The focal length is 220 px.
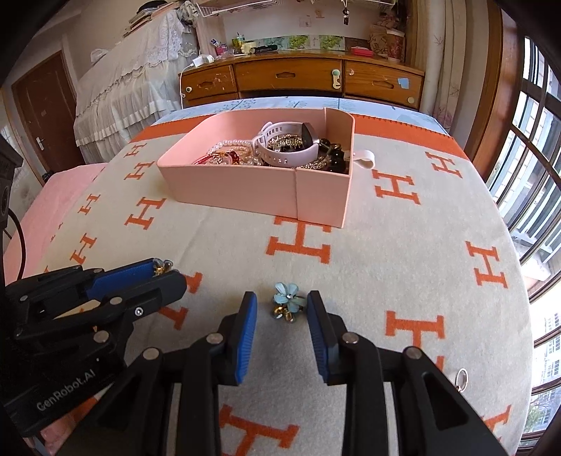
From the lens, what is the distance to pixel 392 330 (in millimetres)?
112

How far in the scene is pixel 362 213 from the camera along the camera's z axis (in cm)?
16.9

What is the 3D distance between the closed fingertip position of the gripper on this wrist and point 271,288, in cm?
1.3

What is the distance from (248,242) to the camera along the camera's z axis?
16.3cm

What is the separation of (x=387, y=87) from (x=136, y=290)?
993mm

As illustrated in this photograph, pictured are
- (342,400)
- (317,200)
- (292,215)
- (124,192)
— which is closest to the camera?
(342,400)

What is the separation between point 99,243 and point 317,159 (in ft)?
0.861

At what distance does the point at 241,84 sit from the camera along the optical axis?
2.672 feet

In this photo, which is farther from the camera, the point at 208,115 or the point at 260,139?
the point at 208,115

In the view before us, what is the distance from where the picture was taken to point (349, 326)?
0.387 feet

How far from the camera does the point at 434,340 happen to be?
10.2cm

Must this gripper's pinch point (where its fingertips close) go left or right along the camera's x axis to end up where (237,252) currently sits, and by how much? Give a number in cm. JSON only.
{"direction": "left", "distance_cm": 3.4}

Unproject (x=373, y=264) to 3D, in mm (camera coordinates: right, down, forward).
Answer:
(65, 16, 141)

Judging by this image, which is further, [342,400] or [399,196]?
[399,196]

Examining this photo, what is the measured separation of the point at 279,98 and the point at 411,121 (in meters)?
0.270

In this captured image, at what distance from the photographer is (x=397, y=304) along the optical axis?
0.121m

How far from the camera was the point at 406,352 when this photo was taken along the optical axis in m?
0.066

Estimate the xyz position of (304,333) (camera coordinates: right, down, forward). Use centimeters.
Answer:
(1.3, 5.5, 11.9)

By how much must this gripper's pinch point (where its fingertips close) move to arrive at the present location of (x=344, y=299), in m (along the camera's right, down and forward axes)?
(0.039, 0.000, -0.001)

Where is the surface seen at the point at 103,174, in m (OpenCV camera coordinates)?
(-0.345, -0.130, 0.295)

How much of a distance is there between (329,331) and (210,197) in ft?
0.493

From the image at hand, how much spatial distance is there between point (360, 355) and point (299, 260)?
87 millimetres

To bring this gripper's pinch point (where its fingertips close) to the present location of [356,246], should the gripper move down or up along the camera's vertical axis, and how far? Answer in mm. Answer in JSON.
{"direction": "up", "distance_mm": 33}

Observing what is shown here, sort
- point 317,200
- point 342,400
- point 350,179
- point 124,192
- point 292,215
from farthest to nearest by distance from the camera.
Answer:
1. point 124,192
2. point 292,215
3. point 317,200
4. point 350,179
5. point 342,400

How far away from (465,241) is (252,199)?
0.194m

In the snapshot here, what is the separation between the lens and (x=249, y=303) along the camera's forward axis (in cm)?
10.6

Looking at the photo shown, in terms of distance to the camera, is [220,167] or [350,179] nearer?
[350,179]
